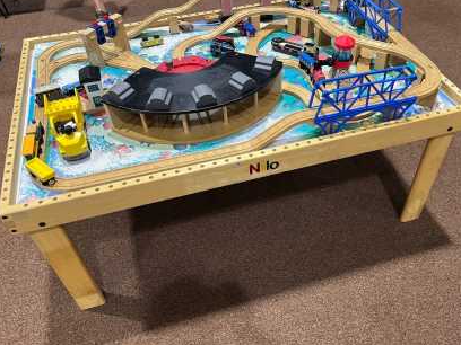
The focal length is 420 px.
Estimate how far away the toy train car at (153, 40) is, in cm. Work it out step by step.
Endpoints: (140, 42), (163, 40)
Real size: about 9.1 cm
Size in the image = sqrt((163 - 140)^2 + (42 - 40)^2) = 23 px
Distance = focal length * real size / size in the image = 420 * 9.1 / 23 = 166.2 cm
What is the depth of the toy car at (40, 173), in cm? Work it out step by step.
Endpoints: (27, 159), (54, 183)
Real size: about 9.2 cm
Size in the image = sqrt((54 - 27)^2 + (183 - 159)^2) = 36 px
Distance = focal length * real size / size in the image = 420 * 9.2 / 36 = 107.3 cm
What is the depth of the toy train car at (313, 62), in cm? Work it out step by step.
Endpoints: (299, 52), (330, 75)
Real size: about 13.0 cm
Size in the image = sqrt((330 - 299)^2 + (75 - 52)^2) = 39 px
Distance = focal length * real size / size in the image = 420 * 13.0 / 39 = 140.0 cm
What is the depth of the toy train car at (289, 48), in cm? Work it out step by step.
Endpoints: (270, 41), (302, 51)
Real size: about 12.2 cm
Size in the image = sqrt((302 - 270)^2 + (51 - 41)^2) = 34 px
Distance = focal length * real size / size in the image = 420 * 12.2 / 34 = 150.7 cm
